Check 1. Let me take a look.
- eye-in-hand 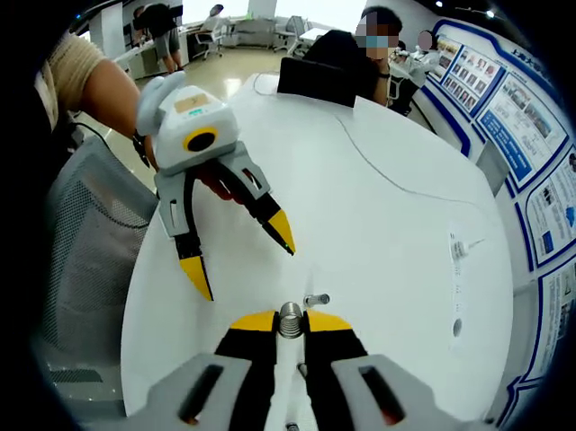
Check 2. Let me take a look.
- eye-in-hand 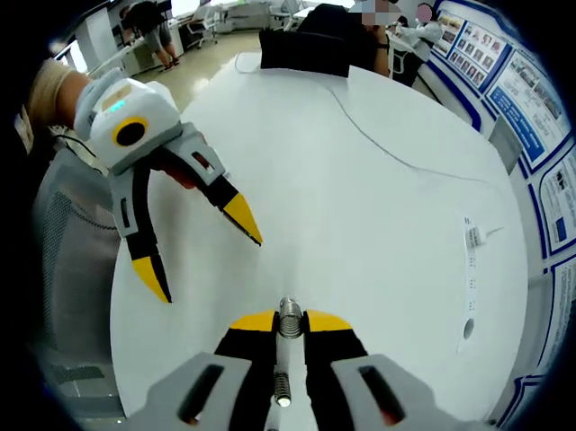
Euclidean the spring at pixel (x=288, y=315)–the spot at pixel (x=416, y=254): 215 millimeters
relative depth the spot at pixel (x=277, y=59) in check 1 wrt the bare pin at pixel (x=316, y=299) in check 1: 2148 millimeters
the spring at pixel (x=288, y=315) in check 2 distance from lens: 109 millimeters
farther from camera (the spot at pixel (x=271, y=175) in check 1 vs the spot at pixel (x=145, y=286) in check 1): The spot at pixel (x=271, y=175) in check 1
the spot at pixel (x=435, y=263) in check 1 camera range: 286 millimeters
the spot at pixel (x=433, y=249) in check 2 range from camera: 230 millimeters
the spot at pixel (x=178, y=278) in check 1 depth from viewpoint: 210 millimeters
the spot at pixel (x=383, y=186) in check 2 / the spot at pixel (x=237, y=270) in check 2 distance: 232 millimeters
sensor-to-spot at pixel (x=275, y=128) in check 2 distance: 278 millimeters
